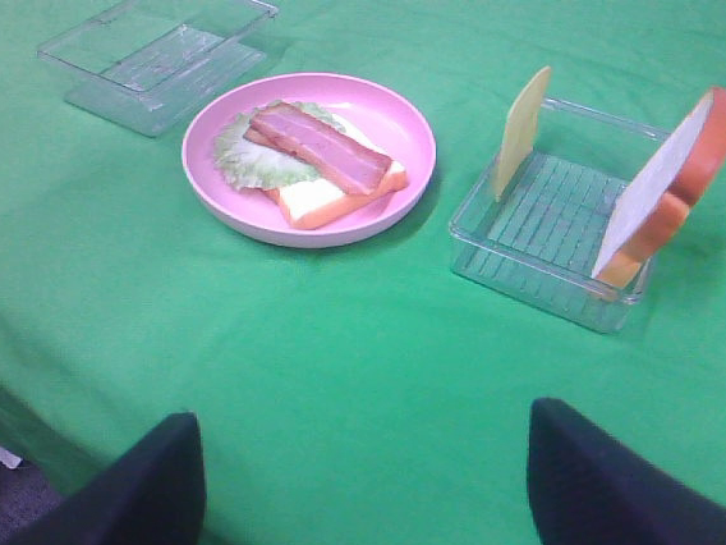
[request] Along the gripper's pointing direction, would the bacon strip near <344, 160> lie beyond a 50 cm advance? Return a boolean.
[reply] False
